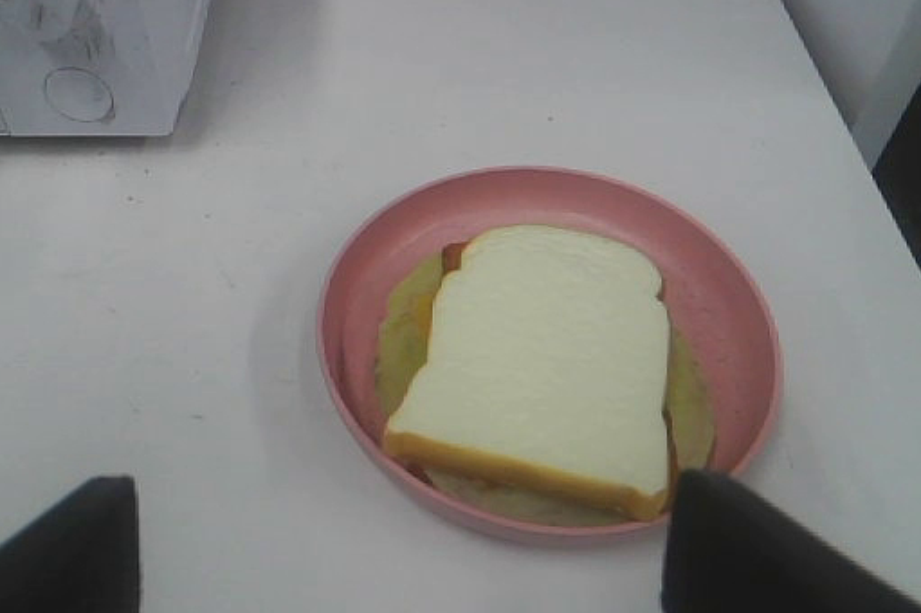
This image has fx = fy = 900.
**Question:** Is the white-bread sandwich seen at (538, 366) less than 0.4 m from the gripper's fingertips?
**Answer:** Yes.

